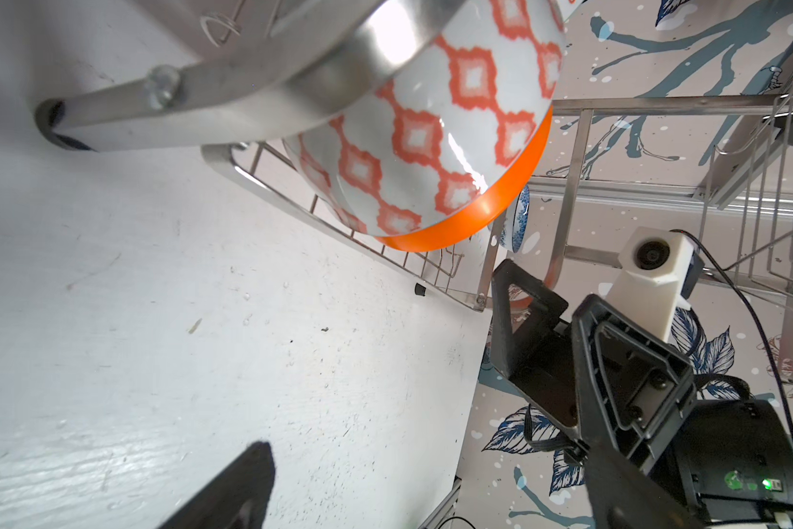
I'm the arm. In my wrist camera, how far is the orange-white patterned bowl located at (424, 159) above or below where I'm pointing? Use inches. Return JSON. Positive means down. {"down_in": -2.8}
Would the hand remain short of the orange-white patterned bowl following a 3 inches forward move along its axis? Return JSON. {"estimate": false}
